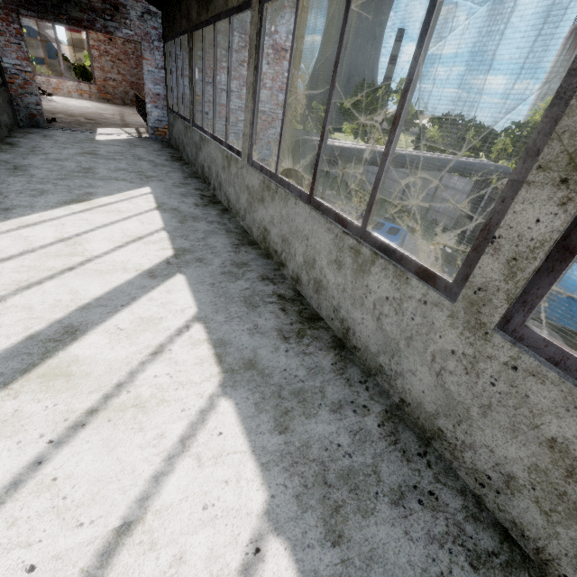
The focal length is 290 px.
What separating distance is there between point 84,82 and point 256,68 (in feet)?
56.6

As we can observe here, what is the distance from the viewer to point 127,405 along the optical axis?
1580 millimetres

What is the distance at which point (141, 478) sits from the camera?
4.28ft

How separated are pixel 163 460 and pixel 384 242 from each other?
66.9 inches

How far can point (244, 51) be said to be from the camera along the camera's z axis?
835 centimetres

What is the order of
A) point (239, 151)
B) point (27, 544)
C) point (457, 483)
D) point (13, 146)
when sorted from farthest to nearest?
point (13, 146)
point (239, 151)
point (457, 483)
point (27, 544)

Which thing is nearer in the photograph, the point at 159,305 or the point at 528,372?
the point at 528,372

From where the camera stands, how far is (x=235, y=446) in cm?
149

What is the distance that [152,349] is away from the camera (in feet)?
6.34

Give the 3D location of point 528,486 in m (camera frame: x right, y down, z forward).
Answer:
(1.05, 0.86, 1.26)

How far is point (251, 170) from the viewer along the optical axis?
3488 mm

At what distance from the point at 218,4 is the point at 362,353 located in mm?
4672

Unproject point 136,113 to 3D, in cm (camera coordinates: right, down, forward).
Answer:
(-708, -817, 1345)

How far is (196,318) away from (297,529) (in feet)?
4.91

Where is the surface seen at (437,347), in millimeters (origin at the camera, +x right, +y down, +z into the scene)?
(808, 320, 1562)

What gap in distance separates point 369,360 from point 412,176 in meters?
26.2

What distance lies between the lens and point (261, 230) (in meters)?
3.46

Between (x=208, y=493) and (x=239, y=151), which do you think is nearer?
(x=208, y=493)

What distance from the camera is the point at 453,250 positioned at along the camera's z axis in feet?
59.6

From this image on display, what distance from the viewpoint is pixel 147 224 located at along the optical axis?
11.6 ft

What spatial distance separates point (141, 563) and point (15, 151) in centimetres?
701

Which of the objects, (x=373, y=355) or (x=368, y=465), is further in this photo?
(x=373, y=355)

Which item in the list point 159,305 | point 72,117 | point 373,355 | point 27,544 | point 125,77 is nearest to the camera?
point 27,544
